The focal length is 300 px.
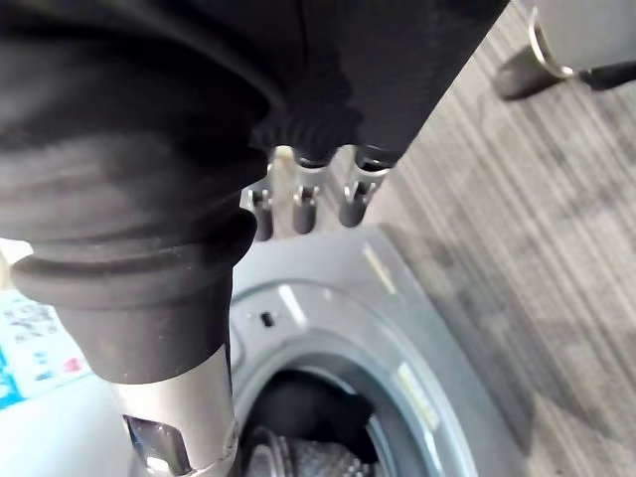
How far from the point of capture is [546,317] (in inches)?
21.85

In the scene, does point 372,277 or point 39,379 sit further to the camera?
point 372,277

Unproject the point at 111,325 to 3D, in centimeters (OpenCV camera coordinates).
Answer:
(-4.6, 1.7, 7.0)

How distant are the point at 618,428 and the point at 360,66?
0.794 m

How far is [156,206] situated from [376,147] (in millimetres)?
80

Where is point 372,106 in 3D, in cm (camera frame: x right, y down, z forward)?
(1.7, -3.9, 8.3)

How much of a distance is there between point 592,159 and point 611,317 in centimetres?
26.6

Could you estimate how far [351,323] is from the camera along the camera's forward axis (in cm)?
40.9

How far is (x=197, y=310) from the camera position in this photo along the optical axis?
0.075 m

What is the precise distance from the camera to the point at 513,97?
20.32 inches

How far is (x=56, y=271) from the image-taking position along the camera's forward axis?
0.061m

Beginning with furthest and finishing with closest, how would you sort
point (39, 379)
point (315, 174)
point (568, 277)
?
point (568, 277) > point (39, 379) > point (315, 174)

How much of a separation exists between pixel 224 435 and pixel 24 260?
10.5 cm

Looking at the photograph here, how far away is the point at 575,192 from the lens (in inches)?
19.47

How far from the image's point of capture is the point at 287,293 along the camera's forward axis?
0.364 meters

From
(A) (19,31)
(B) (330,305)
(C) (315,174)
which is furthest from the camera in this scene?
(B) (330,305)

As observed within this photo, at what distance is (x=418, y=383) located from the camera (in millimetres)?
433

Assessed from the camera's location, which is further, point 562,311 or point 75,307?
point 562,311

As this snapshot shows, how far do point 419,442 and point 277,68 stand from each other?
0.482m

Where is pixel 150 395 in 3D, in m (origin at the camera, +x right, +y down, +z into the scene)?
(-0.044, 0.040, 0.083)

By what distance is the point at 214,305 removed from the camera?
0.078 metres

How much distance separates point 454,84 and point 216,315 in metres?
0.655

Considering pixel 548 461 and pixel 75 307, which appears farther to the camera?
pixel 548 461
